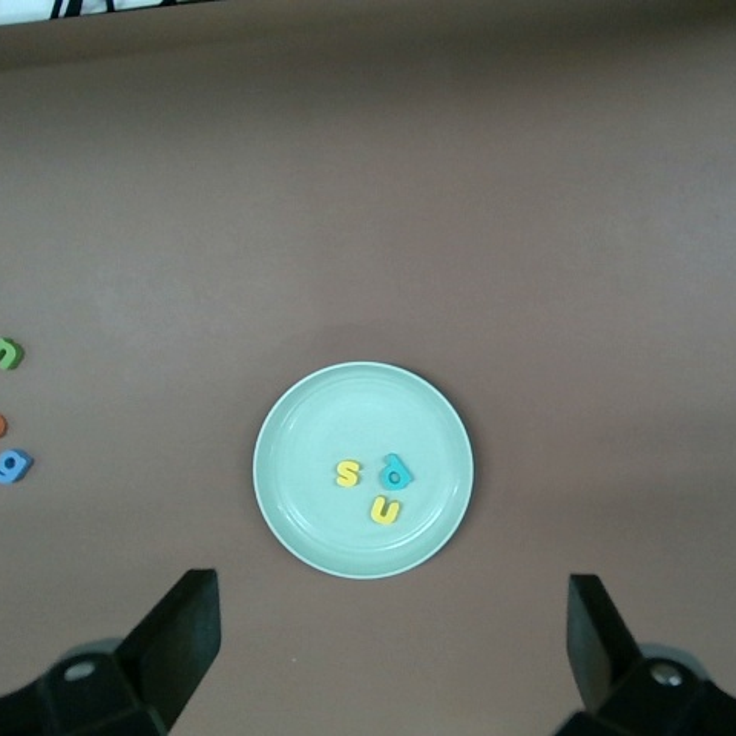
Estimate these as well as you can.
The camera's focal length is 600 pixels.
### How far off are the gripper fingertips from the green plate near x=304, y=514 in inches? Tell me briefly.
Around 16.3 inches, I'd say.

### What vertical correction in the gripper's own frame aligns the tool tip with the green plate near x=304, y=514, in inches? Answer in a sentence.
You'd move 4.7 inches down.

